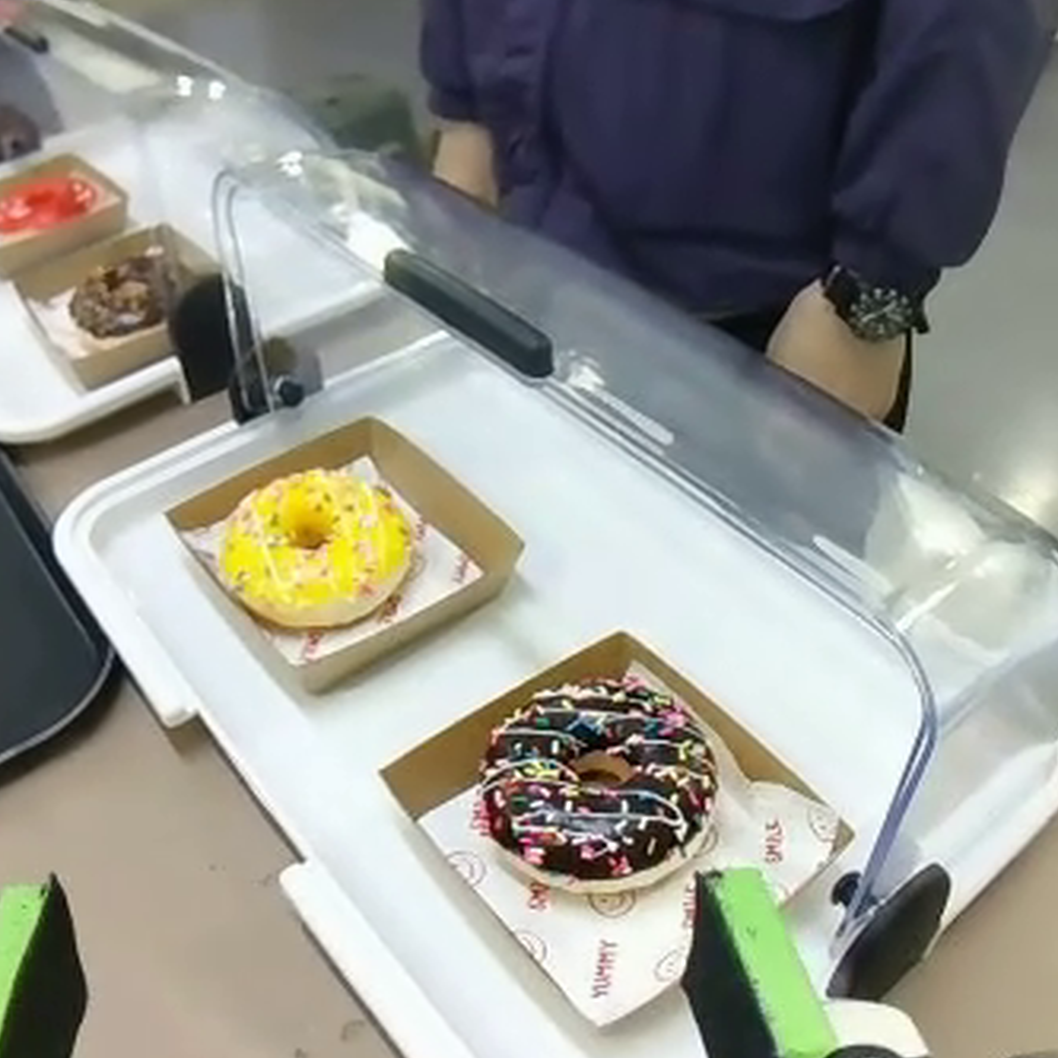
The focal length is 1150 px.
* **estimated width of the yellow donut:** 9.1 centimeters
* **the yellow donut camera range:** 57.0 centimeters
